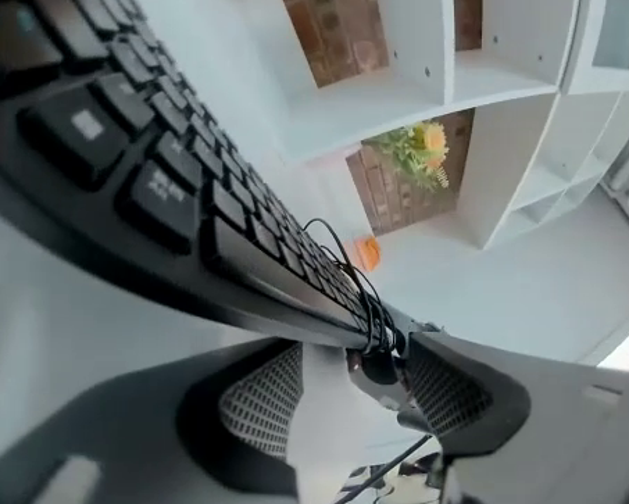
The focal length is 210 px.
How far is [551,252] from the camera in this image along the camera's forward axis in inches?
21.55

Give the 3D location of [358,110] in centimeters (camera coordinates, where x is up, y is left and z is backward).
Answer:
(22.2, -6.1, -27.9)

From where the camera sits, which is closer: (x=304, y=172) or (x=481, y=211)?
(x=304, y=172)

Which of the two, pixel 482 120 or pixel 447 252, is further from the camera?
pixel 447 252

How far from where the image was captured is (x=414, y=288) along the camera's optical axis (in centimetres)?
79.5

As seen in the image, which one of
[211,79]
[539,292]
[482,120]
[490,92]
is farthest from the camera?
[539,292]

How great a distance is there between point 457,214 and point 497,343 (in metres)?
0.59

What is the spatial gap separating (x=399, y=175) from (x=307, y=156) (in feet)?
1.94

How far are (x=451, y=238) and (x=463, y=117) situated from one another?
511mm

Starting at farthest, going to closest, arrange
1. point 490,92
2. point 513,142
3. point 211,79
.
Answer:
1. point 513,142
2. point 490,92
3. point 211,79

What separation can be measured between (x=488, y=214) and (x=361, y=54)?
66.5 centimetres

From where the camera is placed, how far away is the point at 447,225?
0.82 meters

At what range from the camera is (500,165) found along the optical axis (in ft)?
1.36

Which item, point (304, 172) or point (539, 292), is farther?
point (539, 292)

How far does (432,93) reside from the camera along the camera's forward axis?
22.3 cm

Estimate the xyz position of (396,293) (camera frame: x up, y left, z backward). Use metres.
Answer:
(-0.180, -0.336, -0.821)

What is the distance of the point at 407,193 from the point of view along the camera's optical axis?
83.4cm

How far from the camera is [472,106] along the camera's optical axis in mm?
205

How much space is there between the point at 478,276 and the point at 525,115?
0.64 m

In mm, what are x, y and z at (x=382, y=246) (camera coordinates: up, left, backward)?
(24, -313, -931)

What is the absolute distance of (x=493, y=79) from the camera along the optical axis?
195mm

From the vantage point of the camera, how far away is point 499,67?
202 mm

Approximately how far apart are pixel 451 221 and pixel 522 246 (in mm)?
347
